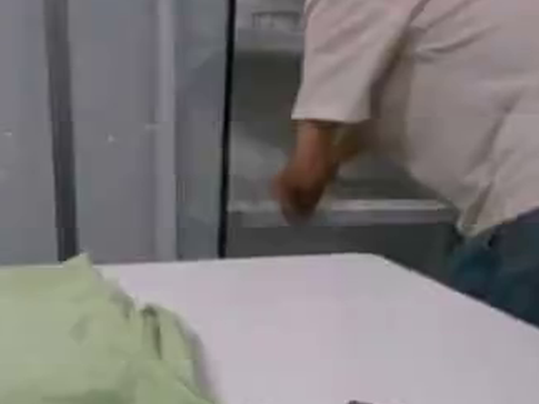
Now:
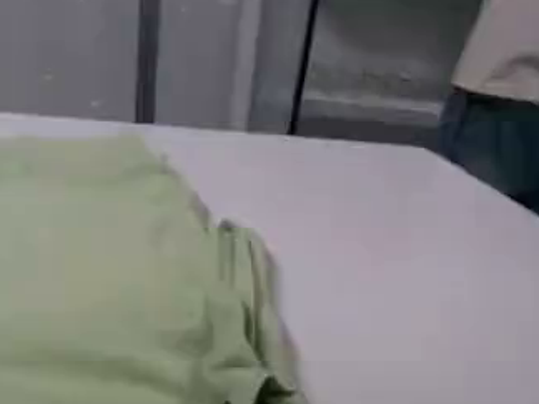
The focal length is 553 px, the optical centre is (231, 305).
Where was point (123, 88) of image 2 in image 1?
[44, 223]
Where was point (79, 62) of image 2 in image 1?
out of view
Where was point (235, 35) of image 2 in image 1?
[153, 159]
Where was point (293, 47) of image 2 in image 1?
[212, 163]
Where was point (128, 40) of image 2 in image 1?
[44, 175]
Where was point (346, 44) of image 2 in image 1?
[265, 155]
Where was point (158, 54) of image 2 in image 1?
[77, 185]
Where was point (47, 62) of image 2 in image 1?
out of view
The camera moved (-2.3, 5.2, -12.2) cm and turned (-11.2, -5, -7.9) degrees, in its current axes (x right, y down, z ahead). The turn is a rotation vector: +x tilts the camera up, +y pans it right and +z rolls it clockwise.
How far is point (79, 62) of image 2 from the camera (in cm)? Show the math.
Same point in image 1: out of view, so can't triangulate
Depth by eye: about 173.5 cm
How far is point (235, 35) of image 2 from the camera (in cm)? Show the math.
Same point in image 1: (153, 159)
Lens distortion: small
Corrected for the turn = (153, 159) rotated by (11.2, 5, 7.9) degrees = (228, 30)
Disparity in x = 228 - 235 = -7 px, too small to triangulate
Depth by eye: about 175.7 cm
